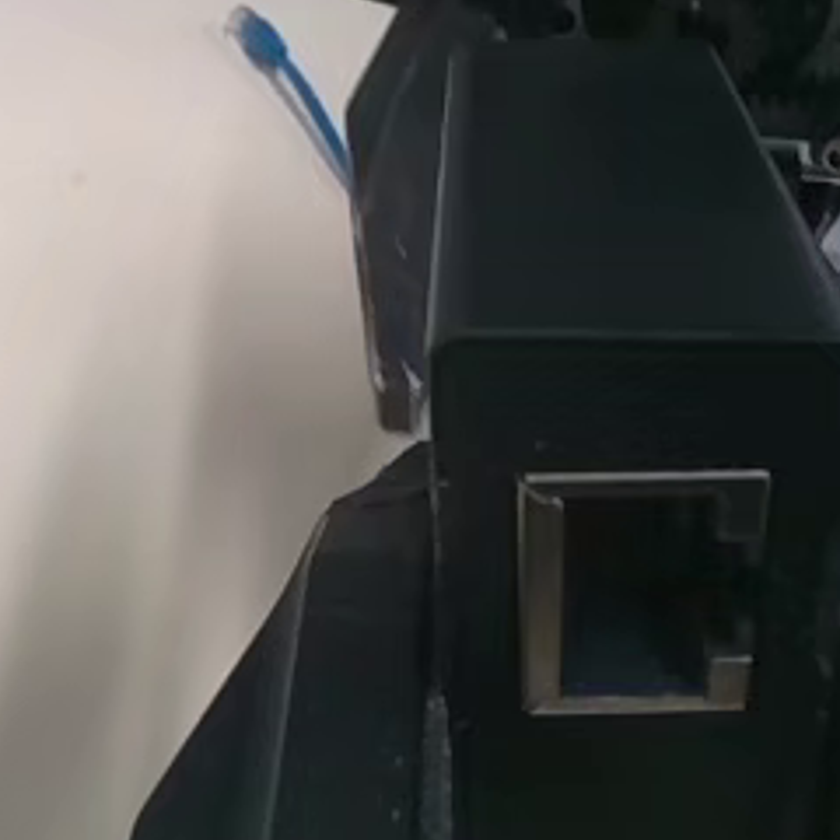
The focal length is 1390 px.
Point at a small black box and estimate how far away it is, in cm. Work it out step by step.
Position in the image: (645, 355)
Opposite edges: (442, 589), (834, 589)
Span in the image = 834 - 442 = 392 px
True span ~ 2.0 cm
Distance = focal length * true span / span in the image = 1390 * 2.0 / 392 = 7.1 cm
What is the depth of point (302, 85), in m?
0.48
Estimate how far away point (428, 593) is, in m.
0.08
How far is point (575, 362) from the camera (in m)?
0.07
